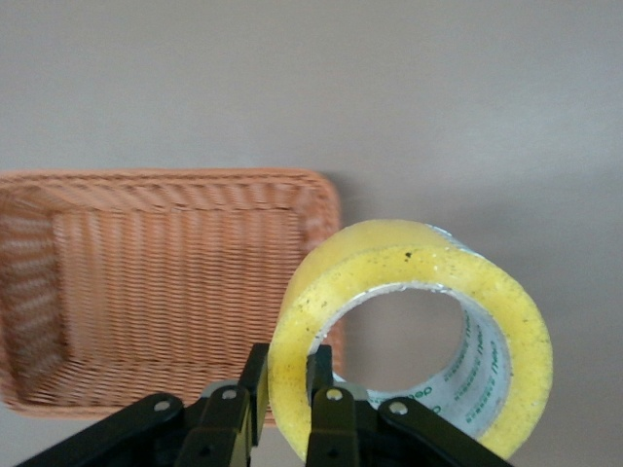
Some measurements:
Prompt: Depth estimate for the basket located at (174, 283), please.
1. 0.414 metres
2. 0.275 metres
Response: 1. 0.414 metres

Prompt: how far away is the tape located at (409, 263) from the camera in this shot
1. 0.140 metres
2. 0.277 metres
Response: 1. 0.140 metres

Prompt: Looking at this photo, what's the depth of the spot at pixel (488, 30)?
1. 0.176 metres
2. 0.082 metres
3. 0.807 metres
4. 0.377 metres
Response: 4. 0.377 metres

